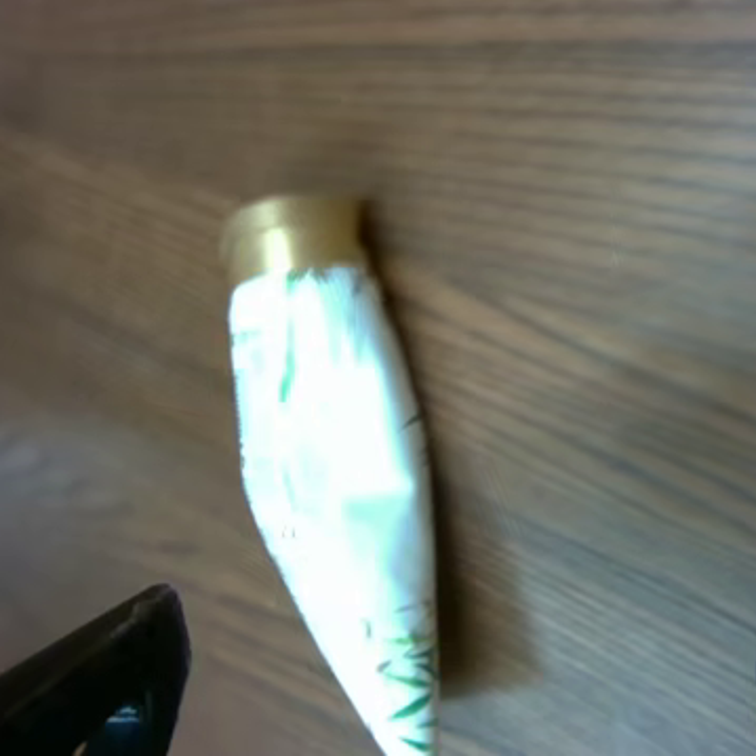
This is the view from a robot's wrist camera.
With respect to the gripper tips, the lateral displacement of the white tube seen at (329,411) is five centimetres left.
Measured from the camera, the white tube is twenty-two centimetres away.
